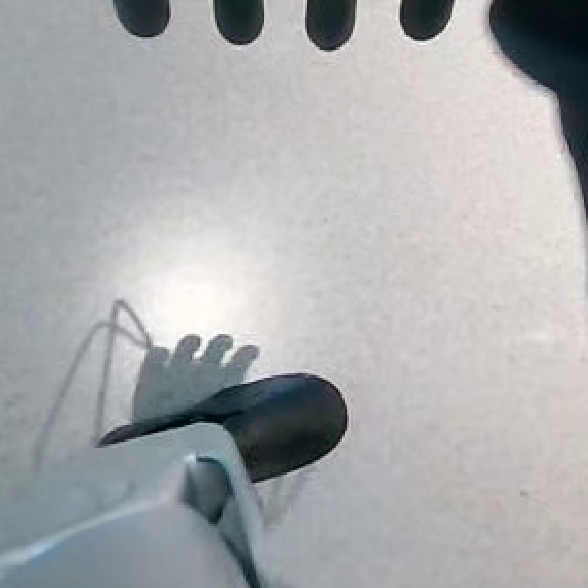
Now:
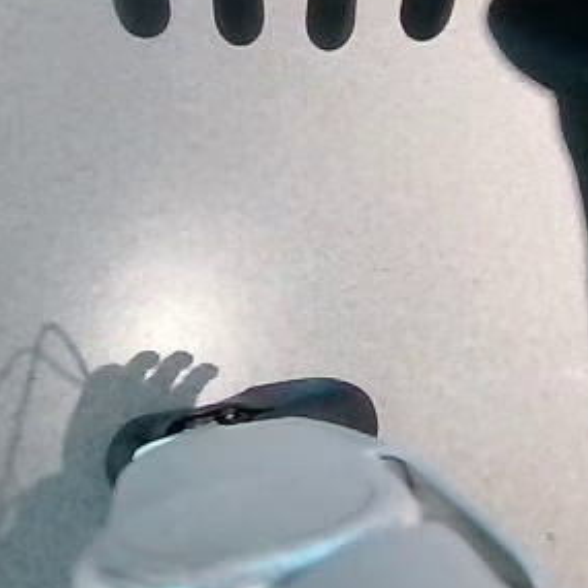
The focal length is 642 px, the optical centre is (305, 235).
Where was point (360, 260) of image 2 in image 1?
[317, 251]
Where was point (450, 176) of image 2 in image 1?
[400, 156]
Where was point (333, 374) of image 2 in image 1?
[300, 365]
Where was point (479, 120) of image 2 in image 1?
[425, 96]
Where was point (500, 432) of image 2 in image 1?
[467, 401]
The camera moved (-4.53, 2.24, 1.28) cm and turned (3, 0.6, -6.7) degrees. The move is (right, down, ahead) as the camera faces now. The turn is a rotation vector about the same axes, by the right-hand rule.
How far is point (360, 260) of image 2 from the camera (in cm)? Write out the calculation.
Match in image 1: (317, 251)
Lens distortion: small
With the camera's turn undone = (317, 251) rotated by (-3, -0.6, 6.7) degrees = (306, 286)
Parallax in x = 306 − 360 = -54 px
Pixels from centre = 306 − 305 = 1 px
Depth = (focal length × move right − pixels from centre × move ahead) ÷ parallax = (642 × (-4.53) − 1 × 1.28) ÷ (-54) = (-2908.26 − 1.28) ÷ (-54) = -2909.54 ÷ (-54) = 53.9 cm
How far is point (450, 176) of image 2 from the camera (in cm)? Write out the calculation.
Match in image 1: (400, 156)
Lens distortion: small
With the camera's turn undone = (400, 156) rotated by (-3, -0.6, 6.7) degrees = (399, 201)
Parallax in x = 399 − 450 = -51 px
Pixels from centre = 399 − 305 = 94 px
Depth = (focal length × move right − pixels from centre × move ahead) ÷ parallax = (642 × (-4.53) − 94 × 1.28) ÷ (-51) = (-2908.26 − 120.32) ÷ (-51) = -3028.58 ÷ (-51) = 59.4 cm
